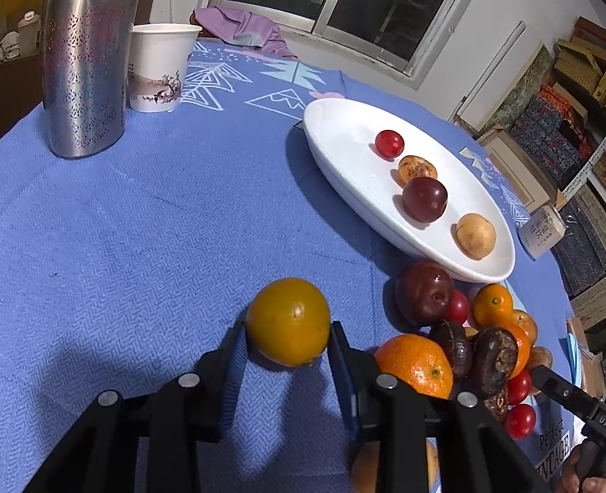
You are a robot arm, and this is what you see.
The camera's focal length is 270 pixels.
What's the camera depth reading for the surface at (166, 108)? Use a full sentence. The surface at (166, 108) has a depth from the camera of 0.213m.
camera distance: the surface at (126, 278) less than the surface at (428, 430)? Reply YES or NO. NO
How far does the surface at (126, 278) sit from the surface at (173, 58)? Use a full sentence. As the crow flies, the surface at (173, 58) to the surface at (126, 278) is 0.189m.
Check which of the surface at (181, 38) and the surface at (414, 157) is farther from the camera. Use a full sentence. Comparing the surface at (181, 38) with the surface at (414, 157), the object at greater depth is the surface at (414, 157).
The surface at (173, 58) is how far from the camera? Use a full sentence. From the lens, the surface at (173, 58) is about 0.174m away.
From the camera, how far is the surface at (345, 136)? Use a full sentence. The surface at (345, 136) has a depth from the camera of 0.270m.
